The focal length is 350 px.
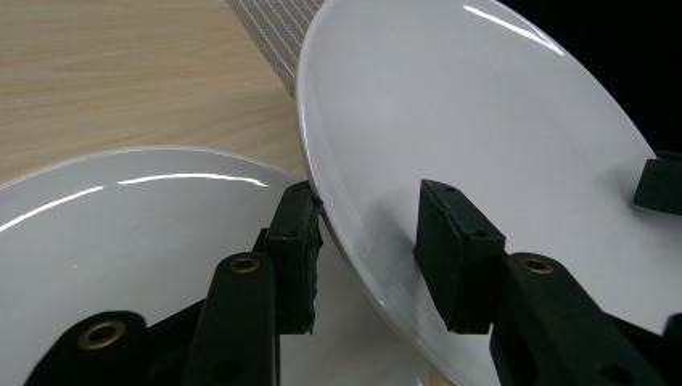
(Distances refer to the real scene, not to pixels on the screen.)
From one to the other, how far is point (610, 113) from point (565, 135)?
3.1cm

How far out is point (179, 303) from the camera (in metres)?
0.153

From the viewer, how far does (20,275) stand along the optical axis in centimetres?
13.0

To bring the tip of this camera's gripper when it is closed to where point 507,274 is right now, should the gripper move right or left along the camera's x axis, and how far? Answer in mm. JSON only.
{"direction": "right", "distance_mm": 23}

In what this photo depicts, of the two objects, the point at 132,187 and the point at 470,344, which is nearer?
the point at 470,344

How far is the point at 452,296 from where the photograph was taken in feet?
0.249

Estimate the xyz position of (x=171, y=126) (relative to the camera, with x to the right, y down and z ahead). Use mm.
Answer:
(-99, -39, 202)

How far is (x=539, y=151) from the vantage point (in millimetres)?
180

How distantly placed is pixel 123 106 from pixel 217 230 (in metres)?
0.094

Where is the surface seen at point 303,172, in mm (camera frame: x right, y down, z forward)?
(-24, -13, 222)

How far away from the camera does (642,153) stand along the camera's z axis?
0.613ft

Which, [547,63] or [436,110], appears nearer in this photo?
[436,110]

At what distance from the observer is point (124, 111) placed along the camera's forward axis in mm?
195

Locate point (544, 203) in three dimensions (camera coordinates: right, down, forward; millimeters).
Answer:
(98, 5, 167)

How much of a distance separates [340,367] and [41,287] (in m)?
0.128

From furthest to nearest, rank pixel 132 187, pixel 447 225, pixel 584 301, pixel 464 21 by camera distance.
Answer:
pixel 464 21, pixel 132 187, pixel 447 225, pixel 584 301

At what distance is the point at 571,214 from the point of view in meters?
0.169

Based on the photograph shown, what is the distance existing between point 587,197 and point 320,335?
0.495 ft

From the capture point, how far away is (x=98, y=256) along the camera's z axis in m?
0.146

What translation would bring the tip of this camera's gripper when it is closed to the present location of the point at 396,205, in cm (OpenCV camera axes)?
(0.9, -0.4, 0.3)

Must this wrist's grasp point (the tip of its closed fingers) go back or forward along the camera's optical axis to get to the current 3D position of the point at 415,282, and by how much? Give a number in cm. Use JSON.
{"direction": "back", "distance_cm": 1.8}

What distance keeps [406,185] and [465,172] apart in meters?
0.047

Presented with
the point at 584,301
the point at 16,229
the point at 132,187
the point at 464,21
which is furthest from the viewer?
the point at 464,21

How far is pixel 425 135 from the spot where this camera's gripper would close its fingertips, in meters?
0.058

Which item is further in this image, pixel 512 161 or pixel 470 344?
pixel 512 161

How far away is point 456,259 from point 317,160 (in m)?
0.045

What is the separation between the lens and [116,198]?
153 millimetres
